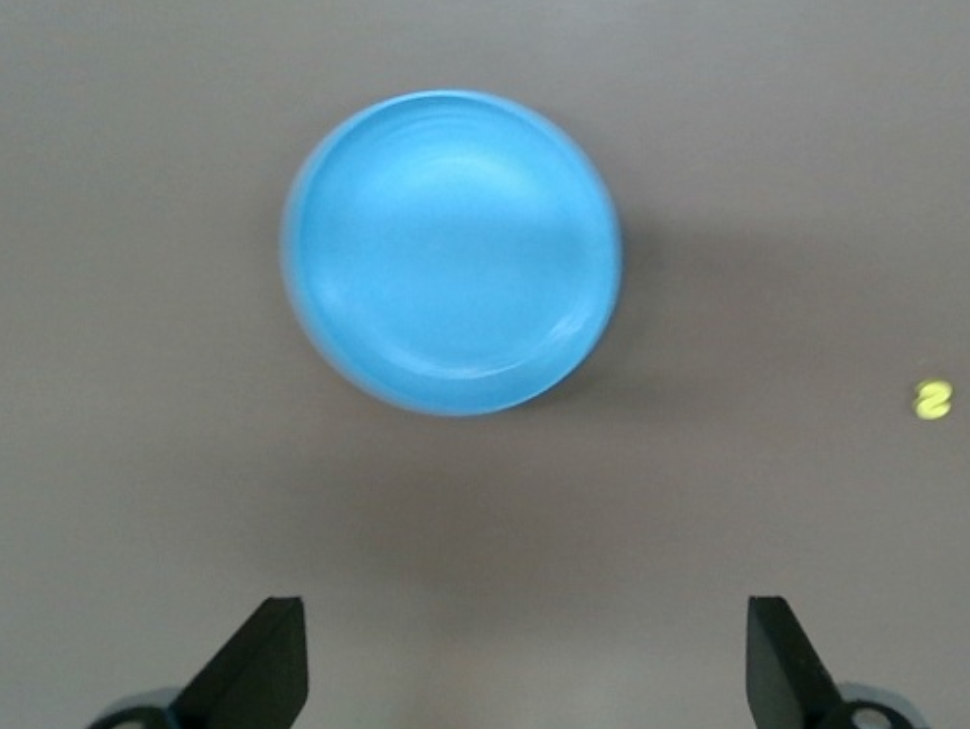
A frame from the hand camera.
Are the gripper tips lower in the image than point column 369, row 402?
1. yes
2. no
1
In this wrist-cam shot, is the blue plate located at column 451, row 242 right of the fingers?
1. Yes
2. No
2
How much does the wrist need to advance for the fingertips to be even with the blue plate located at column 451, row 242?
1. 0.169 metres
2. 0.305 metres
2
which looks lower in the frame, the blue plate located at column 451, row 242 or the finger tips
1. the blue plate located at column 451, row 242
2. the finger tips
2
